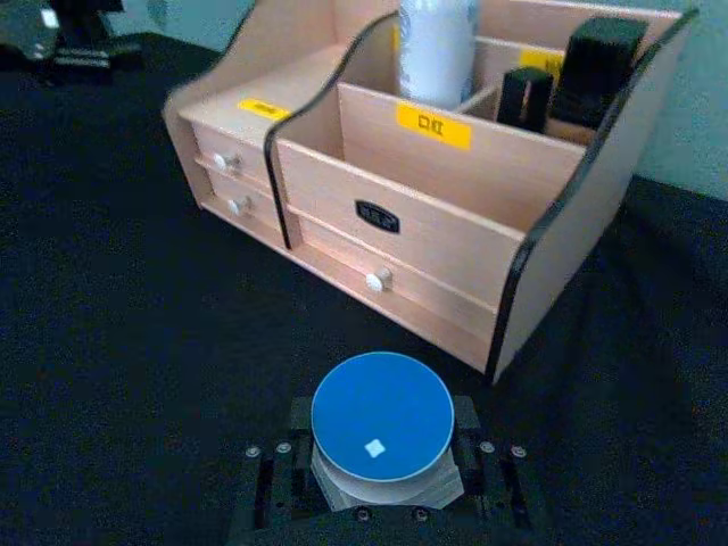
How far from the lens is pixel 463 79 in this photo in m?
0.258

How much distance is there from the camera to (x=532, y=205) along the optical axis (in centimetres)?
24.0

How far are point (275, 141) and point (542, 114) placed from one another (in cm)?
15.0

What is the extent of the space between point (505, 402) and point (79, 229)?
0.353 metres

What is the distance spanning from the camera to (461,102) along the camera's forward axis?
26.8 cm

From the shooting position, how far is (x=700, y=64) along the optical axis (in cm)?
31.7

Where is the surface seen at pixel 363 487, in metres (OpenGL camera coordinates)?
(0.001, -0.067, -0.140)

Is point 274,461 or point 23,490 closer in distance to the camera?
point 274,461

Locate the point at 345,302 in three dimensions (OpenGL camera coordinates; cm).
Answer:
(-1.0, -1.9, -29.1)

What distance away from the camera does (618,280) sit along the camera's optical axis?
0.285 m

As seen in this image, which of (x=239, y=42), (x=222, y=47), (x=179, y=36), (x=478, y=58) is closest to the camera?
(x=478, y=58)

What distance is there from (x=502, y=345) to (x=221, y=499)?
150 millimetres

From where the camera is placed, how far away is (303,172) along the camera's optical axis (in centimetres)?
26.4

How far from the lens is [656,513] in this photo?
0.189 metres

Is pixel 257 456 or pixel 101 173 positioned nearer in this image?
pixel 257 456

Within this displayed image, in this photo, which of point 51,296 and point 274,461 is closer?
point 274,461

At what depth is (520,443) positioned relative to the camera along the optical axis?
0.216 m

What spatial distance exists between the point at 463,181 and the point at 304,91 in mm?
151

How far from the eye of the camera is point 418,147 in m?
0.269

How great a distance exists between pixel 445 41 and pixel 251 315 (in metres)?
0.197

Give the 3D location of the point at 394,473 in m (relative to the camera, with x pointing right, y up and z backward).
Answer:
(0.010, -0.061, -0.135)

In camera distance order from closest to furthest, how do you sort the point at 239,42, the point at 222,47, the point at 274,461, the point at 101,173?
1. the point at 274,461
2. the point at 239,42
3. the point at 101,173
4. the point at 222,47

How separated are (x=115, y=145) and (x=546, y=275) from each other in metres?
0.460
